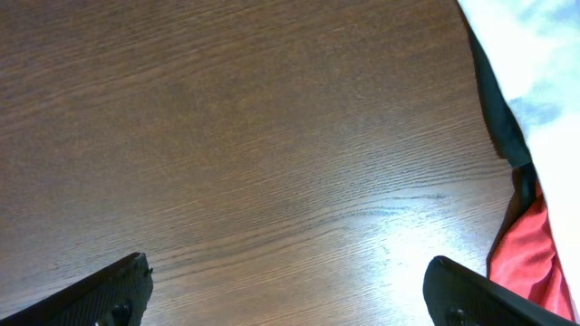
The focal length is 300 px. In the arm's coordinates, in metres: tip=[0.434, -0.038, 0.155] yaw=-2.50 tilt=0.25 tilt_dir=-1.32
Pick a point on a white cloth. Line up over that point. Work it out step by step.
White cloth: pixel (526, 31)
Where the gripper would land: (270, 164)
Error right in the image ≈ 0.196 m
Error up in the image ≈ 0.108 m
Image right, in the arm's axes = (cos(yaw), sin(yaw)) = (cos(-2.50), sin(-2.50)) = (-0.801, -0.598)
Image up, in the arm's axes = (-sin(yaw), cos(yaw)) = (0.598, -0.801)
Move = error right × image right + error up × image up = 0.196 × (-0.801, -0.598) + 0.108 × (0.598, -0.801) = (-0.092, -0.204) m
Goal = tip + move = (0.434, -0.038) + (-0.092, -0.204) = (0.342, -0.242) m
Distance to move = √((-0.092)² + (-0.204)²) = 0.224 m
Lined up to begin with (within 0.02 m)? 0.224 ≥ 0.02, so no
